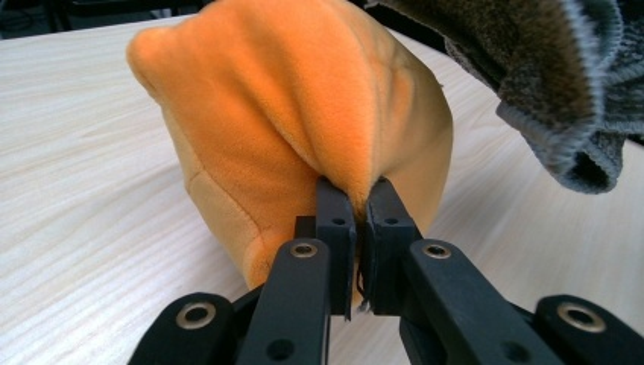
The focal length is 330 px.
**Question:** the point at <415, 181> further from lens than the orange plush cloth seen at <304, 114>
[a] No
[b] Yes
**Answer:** b

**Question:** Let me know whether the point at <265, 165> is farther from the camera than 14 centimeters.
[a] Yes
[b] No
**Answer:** b

